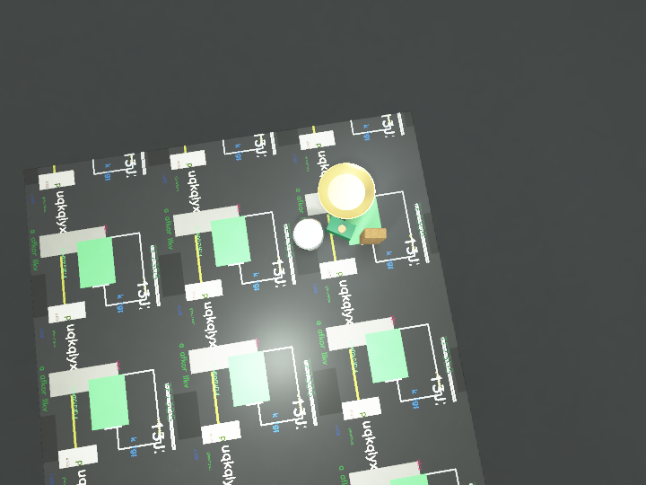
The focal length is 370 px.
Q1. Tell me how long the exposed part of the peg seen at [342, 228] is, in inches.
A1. 0.4 in

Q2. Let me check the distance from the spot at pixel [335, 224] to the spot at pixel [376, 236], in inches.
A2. 5.5 in

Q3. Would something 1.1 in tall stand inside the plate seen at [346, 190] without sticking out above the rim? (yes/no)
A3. no

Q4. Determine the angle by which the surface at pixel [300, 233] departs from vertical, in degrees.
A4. 90 deg

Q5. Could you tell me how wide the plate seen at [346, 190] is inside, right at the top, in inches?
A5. 6.1 in

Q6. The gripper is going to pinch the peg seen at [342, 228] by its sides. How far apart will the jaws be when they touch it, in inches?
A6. 0.8 in

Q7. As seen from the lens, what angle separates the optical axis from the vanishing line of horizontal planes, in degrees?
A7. 83 deg

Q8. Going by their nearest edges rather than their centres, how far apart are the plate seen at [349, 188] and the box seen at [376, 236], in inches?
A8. 1.9 in

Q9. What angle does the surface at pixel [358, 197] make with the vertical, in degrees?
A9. 89 deg

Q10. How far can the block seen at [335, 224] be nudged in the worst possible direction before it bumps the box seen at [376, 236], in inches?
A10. 0.7 in

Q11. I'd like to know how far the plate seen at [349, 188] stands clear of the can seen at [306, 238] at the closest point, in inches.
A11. 1.5 in

